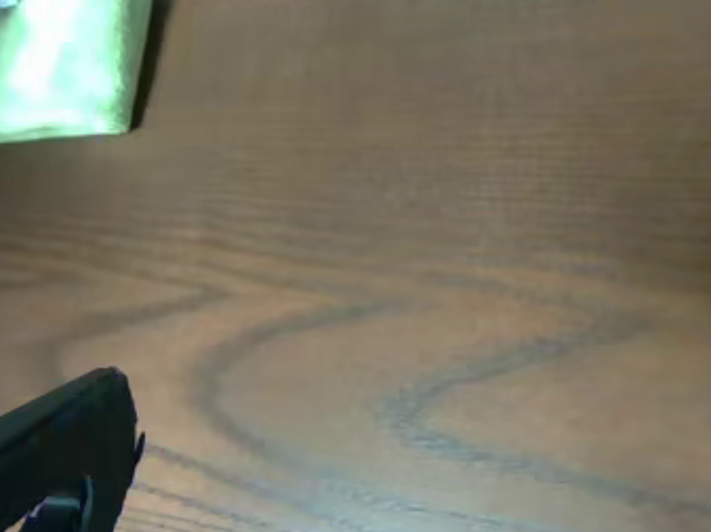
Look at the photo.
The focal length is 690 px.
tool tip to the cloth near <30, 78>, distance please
around 37.3 centimeters

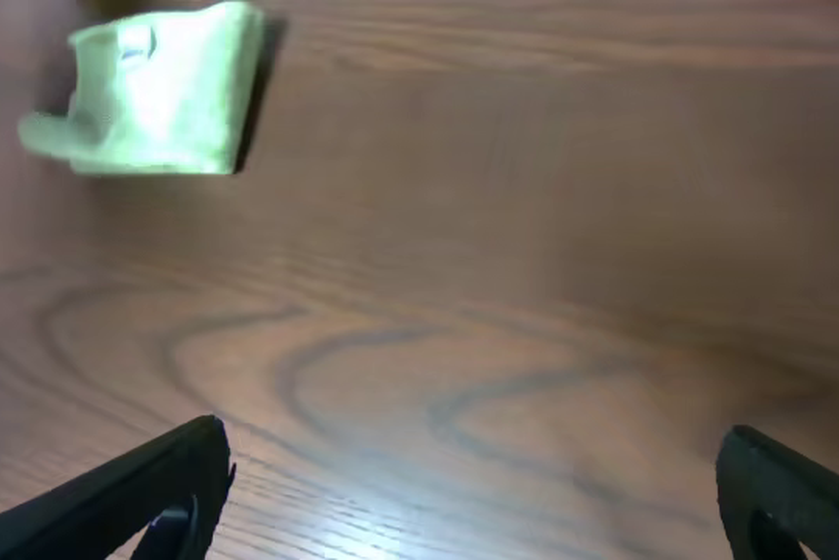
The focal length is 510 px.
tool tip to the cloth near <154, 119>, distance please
around 35.8 centimeters

